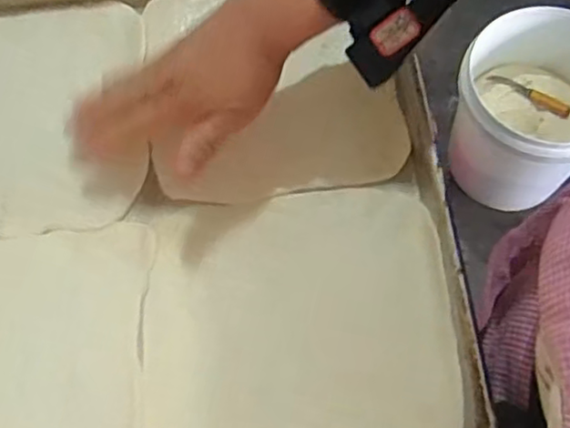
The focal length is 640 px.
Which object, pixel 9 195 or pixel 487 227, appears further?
pixel 487 227

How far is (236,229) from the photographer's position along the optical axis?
1.451 feet

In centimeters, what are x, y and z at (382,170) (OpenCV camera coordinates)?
(6.9, -3.1, 44.7)

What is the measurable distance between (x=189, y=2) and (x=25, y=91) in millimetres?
145

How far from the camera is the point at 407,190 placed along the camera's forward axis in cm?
44.1

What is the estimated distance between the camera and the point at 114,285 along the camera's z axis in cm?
43.2

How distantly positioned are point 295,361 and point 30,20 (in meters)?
0.339

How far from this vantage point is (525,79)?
1352mm

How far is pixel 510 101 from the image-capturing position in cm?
131.1

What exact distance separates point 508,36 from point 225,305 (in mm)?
1084

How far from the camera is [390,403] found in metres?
0.401

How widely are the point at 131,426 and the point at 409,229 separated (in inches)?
8.55

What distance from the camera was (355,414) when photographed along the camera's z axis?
0.399 m

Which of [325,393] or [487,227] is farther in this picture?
[487,227]

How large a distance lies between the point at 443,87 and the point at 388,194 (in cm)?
118.5

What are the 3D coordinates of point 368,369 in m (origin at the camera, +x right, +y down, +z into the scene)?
(0.053, 0.099, 0.412)

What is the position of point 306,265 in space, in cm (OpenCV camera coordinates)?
(1.5, 3.5, 43.8)

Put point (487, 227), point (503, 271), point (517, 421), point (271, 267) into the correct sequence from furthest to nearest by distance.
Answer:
point (487, 227)
point (503, 271)
point (271, 267)
point (517, 421)

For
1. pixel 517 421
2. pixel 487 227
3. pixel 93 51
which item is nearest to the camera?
pixel 517 421

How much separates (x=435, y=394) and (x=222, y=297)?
149 mm

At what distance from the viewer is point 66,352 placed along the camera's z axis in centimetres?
42.3

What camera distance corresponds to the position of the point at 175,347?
0.418 meters

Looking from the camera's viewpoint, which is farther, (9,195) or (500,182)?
(500,182)
